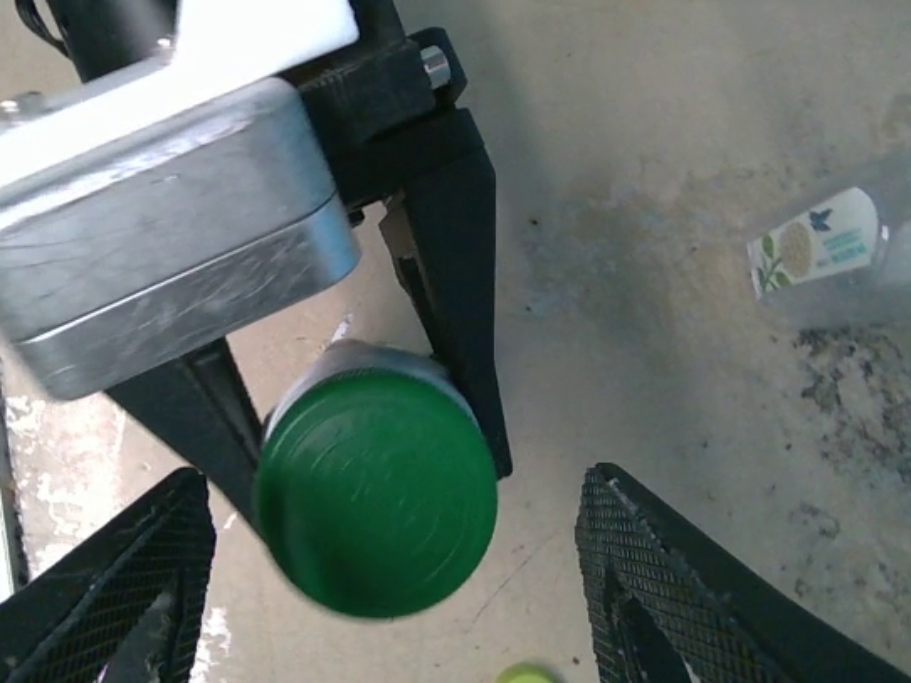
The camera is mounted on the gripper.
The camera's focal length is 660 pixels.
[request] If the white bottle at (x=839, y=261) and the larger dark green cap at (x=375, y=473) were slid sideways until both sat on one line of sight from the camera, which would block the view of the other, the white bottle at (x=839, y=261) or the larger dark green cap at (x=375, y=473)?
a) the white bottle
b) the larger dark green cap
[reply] b) the larger dark green cap
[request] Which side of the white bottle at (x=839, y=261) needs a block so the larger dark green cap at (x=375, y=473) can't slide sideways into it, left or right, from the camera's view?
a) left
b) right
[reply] a) left
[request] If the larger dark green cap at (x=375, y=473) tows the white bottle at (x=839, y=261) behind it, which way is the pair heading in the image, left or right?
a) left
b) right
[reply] a) left
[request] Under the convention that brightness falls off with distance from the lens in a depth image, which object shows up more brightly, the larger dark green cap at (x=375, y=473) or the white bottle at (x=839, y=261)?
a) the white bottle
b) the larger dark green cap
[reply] b) the larger dark green cap
